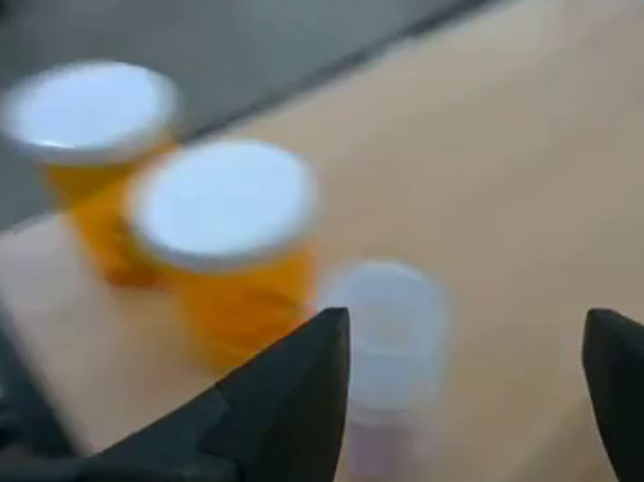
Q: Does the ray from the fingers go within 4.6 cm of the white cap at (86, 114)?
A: No.
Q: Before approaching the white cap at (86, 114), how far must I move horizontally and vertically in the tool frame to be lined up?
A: Left by 10.6 cm / up by 2.5 cm.
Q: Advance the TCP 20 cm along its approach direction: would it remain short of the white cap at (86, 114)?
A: No.
